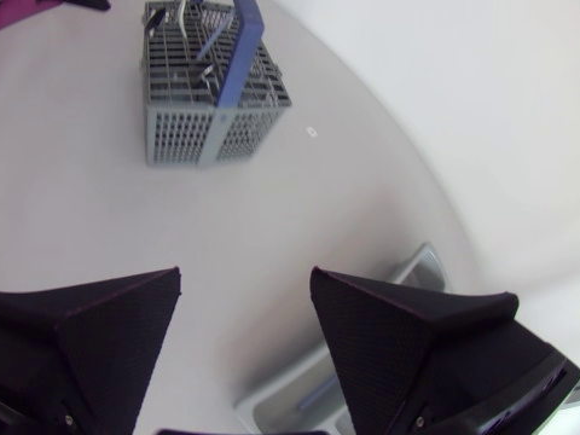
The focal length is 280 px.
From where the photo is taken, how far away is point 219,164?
341 mm

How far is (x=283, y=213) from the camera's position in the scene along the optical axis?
36.0cm

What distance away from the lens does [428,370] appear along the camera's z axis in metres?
0.048

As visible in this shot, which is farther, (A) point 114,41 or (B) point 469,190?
(B) point 469,190

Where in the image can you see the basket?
(215, 83)

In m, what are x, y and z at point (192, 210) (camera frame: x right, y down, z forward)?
(-0.112, -0.007, 0.305)

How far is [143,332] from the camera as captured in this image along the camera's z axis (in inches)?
2.85

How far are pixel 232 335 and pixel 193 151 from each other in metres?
0.211

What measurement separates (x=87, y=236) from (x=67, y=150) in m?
0.120

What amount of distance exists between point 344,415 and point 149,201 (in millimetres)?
365

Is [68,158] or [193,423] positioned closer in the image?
[193,423]

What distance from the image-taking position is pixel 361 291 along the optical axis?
78mm

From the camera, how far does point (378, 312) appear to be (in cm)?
6.9

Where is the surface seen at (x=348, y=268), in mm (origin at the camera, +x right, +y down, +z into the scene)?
(84, 72, 379)

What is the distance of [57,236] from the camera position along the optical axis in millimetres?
219

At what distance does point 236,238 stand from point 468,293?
537 millimetres

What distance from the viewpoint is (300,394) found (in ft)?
0.932
